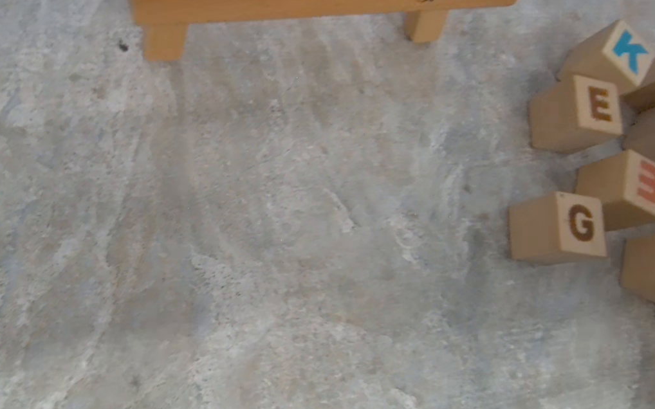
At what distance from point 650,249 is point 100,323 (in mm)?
306

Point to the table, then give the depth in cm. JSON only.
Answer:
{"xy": [213, 269], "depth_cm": 20.1}

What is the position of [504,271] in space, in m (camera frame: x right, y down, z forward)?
(0.094, 0.036, 0.273)

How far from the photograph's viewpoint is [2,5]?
184 mm

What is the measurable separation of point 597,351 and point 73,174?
0.300 m

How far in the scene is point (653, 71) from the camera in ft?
1.111

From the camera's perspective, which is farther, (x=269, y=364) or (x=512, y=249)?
(x=512, y=249)

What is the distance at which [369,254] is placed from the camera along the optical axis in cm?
23.9

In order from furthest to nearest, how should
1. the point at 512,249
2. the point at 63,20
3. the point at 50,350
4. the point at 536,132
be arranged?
the point at 536,132, the point at 512,249, the point at 63,20, the point at 50,350

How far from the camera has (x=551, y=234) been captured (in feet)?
0.842

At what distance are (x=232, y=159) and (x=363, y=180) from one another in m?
0.073

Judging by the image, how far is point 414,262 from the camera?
0.250m

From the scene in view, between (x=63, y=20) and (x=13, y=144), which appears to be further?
(x=63, y=20)

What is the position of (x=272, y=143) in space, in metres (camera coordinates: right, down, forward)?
(-0.031, -0.030, 0.229)

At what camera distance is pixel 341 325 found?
0.223 m

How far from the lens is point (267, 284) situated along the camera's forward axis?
0.692 ft

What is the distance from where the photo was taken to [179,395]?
0.181 metres

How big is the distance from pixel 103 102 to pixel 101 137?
1.7 centimetres
